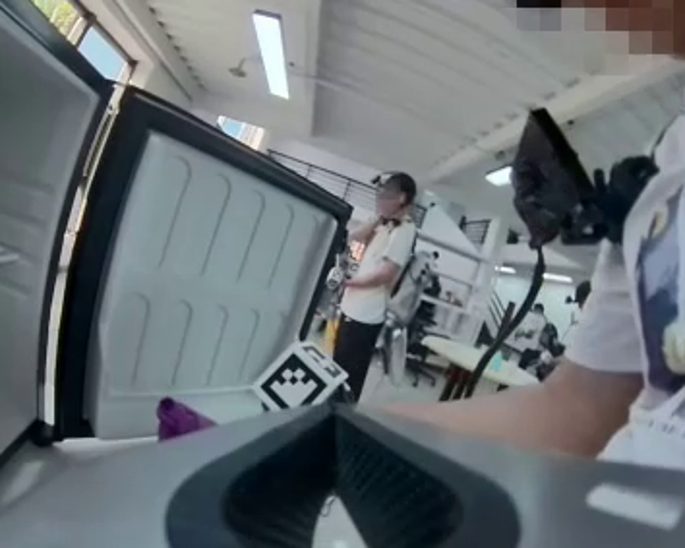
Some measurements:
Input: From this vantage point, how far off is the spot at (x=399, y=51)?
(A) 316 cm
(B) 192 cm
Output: (B) 192 cm
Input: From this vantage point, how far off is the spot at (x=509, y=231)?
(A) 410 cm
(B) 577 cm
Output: (A) 410 cm
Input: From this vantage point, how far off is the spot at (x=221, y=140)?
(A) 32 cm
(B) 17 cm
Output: (A) 32 cm
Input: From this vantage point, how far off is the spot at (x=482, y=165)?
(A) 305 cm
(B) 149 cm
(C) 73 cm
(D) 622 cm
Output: (A) 305 cm
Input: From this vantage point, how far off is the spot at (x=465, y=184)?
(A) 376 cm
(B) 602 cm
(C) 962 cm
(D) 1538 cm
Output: (A) 376 cm
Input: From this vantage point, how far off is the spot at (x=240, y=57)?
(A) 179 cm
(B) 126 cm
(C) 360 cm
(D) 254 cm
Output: (D) 254 cm
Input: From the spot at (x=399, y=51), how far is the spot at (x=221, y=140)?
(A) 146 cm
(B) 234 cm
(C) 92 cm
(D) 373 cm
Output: (B) 234 cm
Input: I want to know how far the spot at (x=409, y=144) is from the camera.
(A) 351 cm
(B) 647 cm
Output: (A) 351 cm
